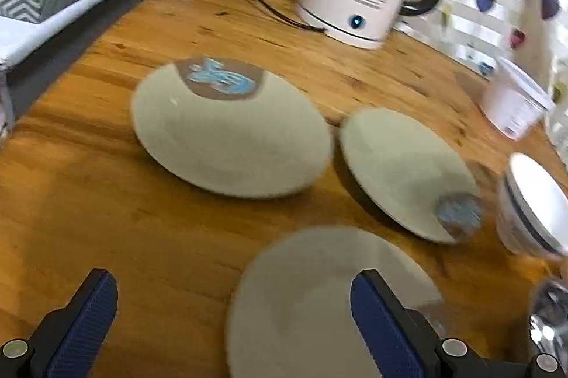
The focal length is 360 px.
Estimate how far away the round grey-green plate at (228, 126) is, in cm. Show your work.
True size ≈ 14.9 cm
Opposite edges: (133, 98), (331, 159)
Apparent size = √((331 − 133)² + (159 − 98)²) = 207 px
Distance from the camera = focal length × true size ÷ apparent size = 360 × 14.9 ÷ 207 = 25.9 cm
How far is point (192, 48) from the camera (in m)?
0.344
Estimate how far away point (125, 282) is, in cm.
18.2
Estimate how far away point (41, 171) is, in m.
0.213
